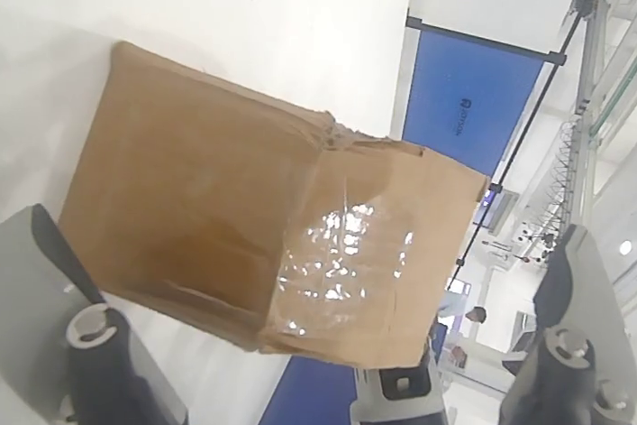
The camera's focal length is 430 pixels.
Prompt: What's the carton at <204, 193>'s width (centimeters)?
Response: 6.9

Prompt: The length of the carton at <204, 193> is what (centimeters)?
Response: 12.7

